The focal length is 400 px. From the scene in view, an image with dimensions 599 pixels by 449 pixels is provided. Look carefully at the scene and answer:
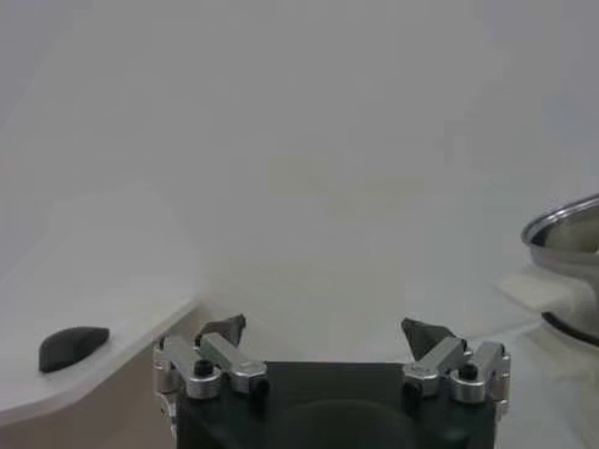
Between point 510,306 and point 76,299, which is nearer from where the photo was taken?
point 510,306

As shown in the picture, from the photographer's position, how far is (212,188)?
2.283ft

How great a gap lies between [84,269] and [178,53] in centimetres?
41.8

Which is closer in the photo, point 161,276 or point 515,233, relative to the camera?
point 515,233

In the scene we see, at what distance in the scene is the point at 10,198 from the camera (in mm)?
727

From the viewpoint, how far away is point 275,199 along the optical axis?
69.0 cm

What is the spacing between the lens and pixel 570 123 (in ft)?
2.040

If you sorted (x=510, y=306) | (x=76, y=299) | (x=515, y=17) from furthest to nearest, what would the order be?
(x=76, y=299), (x=510, y=306), (x=515, y=17)

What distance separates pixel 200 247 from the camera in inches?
28.09

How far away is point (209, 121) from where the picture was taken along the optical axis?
26.73 inches

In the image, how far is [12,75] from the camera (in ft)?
2.268

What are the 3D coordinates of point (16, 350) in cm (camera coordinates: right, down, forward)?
(-54.1, 24.1, 77.3)

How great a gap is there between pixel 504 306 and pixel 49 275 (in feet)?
2.680

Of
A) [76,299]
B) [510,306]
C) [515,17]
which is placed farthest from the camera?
[76,299]

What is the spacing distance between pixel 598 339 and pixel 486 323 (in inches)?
15.98

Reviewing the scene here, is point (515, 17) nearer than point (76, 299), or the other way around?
point (515, 17)

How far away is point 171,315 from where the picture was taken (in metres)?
0.630

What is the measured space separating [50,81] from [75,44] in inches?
2.98

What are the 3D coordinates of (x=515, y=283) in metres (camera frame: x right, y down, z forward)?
(0.194, 0.053, 0.354)

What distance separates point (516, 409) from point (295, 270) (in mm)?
382

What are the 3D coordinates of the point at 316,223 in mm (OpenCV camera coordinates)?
(30, -1, 690)

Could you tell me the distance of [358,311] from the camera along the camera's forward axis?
0.706m

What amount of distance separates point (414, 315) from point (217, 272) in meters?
0.354
